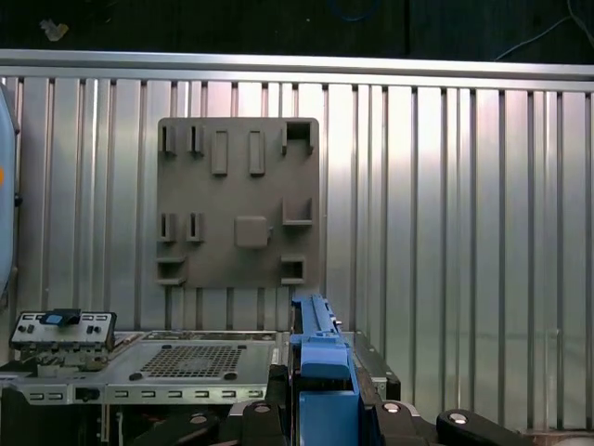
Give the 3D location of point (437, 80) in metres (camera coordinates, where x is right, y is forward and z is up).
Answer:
(0.187, 0.486, 0.196)

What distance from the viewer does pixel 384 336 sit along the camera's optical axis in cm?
47.9

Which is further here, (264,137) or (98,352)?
(264,137)

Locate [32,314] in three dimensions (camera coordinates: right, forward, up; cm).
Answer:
(-25.3, 34.7, -8.3)

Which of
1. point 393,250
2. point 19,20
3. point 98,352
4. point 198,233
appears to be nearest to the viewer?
point 98,352

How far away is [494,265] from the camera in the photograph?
19.06 inches

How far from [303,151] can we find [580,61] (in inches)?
57.02

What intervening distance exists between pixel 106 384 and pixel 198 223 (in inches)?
8.11

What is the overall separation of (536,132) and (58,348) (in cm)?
61.8

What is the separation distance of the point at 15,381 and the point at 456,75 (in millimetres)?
588

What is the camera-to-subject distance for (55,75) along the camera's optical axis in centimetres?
47.2

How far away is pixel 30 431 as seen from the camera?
0.35 meters

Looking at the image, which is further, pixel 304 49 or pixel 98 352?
pixel 304 49

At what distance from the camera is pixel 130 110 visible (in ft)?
1.56

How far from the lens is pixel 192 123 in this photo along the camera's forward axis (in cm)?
45.1

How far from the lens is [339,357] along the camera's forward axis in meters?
0.13

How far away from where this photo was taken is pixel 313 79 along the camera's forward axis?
1.583ft

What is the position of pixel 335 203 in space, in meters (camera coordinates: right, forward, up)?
(0.050, 0.481, 0.032)

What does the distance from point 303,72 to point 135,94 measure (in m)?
0.22

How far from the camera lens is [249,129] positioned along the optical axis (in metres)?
0.47

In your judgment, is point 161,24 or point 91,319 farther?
point 161,24

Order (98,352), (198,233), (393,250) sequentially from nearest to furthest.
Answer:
(98,352) < (198,233) < (393,250)

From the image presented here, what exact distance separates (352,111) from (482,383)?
1.308 feet
